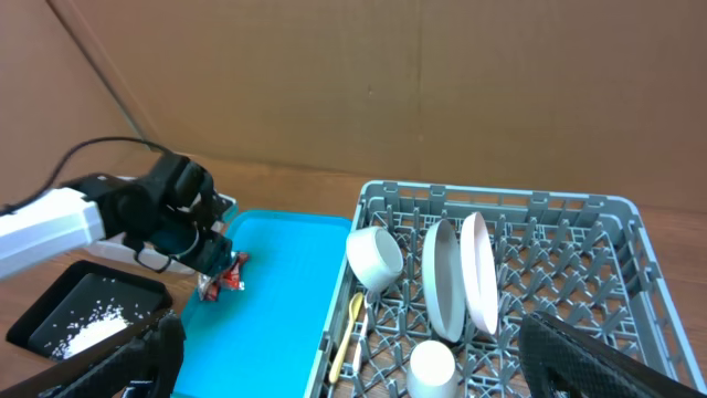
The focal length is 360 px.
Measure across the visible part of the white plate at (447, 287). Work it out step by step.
Real span ~ 16.5 cm
Edge pixels: (437, 224), (448, 339)
Apparent span = sqrt((448 - 437)**2 + (339 - 224)**2) = 116 px
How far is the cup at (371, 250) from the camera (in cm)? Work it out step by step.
Real span ~ 10.3 cm
Edge pixels: (361, 229), (388, 284)
Apparent span = sqrt((388 - 361)**2 + (284 - 229)**2) = 61 px
Distance from the camera = focal length * real span / apparent span = 360 * 10.3 / 61 = 60.8 cm
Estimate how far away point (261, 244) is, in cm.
79.7
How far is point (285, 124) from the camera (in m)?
0.873
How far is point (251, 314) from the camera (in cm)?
68.5
